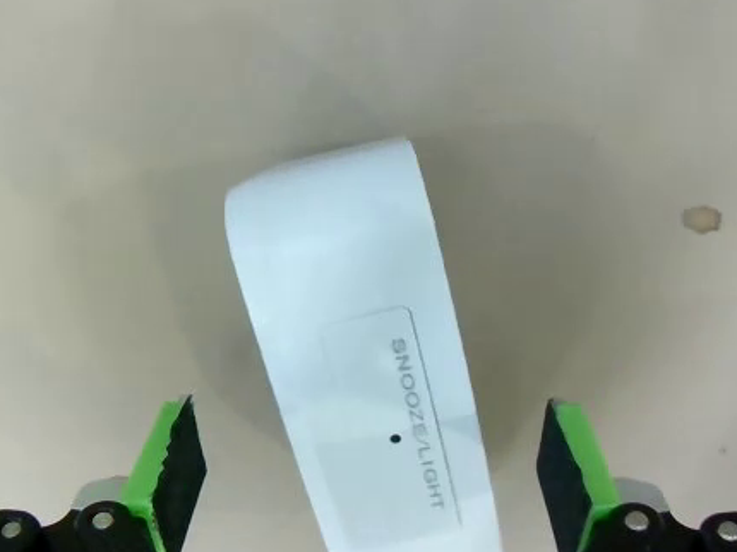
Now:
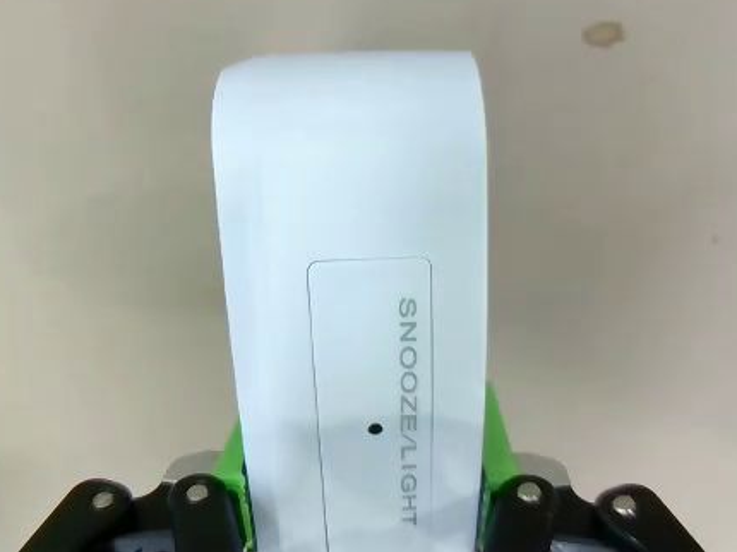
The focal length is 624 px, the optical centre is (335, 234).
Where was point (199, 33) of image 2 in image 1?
[267, 60]
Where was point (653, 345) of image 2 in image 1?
hidden
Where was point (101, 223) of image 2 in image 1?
[77, 234]
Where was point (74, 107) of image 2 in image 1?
[88, 89]
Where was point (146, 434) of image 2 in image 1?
[59, 468]
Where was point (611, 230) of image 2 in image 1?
[631, 418]
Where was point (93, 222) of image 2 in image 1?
[68, 228]
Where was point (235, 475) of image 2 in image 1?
on the gripper
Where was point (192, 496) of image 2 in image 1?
on the gripper
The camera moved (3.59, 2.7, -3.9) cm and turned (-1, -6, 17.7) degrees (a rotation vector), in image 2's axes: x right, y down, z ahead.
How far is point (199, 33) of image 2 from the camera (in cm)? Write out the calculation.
In image 1: (267, 60)
Lens distortion: too large to triangulate
Estimated depth ~ 24.0 cm
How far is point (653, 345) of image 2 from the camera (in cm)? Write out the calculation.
In image 1: hidden, so can't triangulate
Estimated depth ~ 24.6 cm
